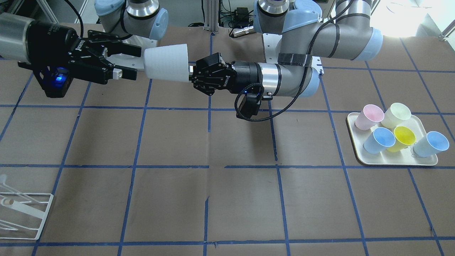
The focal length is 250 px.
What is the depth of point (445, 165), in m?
0.90
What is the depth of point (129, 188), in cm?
79.9
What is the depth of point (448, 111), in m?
1.02
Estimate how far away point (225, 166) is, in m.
0.86
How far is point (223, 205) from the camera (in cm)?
78.9
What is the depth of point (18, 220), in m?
0.74
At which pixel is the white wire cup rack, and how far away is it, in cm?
(22, 215), 74.4 cm
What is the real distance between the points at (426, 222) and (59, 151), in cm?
123.8
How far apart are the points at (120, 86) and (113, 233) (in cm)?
55.6
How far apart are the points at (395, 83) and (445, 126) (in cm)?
25.2
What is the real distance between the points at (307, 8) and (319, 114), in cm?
40.2
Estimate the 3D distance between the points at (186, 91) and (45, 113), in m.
0.53
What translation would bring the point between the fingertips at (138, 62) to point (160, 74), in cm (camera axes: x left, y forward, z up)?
-4.4, 0.0, -2.4
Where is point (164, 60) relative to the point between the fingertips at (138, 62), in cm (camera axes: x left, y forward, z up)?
-5.6, -1.5, 0.0
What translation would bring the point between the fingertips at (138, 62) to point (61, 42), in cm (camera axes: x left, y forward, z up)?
10.0, -7.6, 1.3
